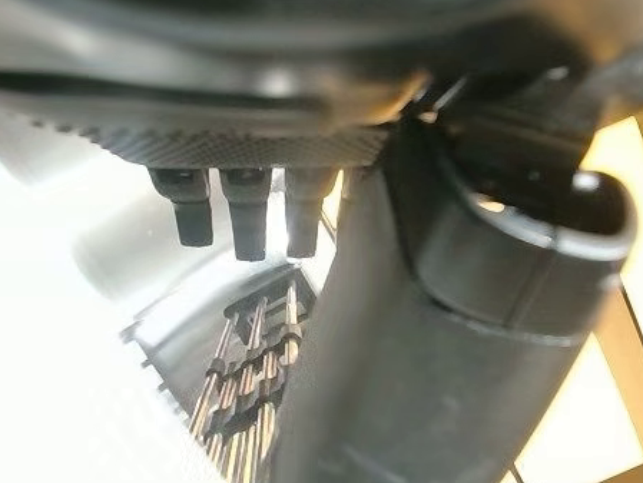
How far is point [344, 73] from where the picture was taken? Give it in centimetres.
I'd estimate 5.1 cm.
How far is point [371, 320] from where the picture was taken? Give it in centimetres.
I'd estimate 6.3 cm.
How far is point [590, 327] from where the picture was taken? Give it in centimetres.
I'd estimate 6.1 cm.
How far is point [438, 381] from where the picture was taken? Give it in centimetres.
I'd estimate 6.3 cm.
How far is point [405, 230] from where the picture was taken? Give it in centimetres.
I'd estimate 5.8 cm.
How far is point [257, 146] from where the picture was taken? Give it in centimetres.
I'd estimate 7.8 cm.
